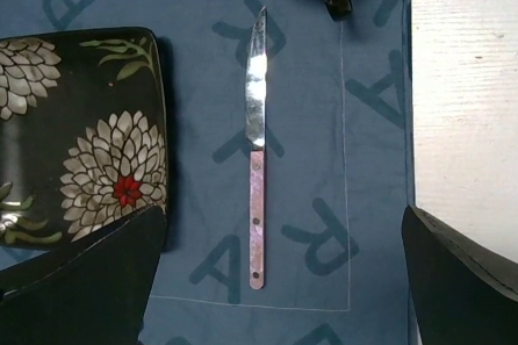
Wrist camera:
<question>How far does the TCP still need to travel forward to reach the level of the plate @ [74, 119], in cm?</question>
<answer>About 21.4 cm, forward only.</answer>
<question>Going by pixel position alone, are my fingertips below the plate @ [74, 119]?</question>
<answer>Yes.</answer>
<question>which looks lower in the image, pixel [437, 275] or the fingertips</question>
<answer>In the image, pixel [437, 275] appears lower than the fingertips.</answer>
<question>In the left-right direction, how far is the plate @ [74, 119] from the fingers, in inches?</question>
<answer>Best guess: 8.0 in left.</answer>
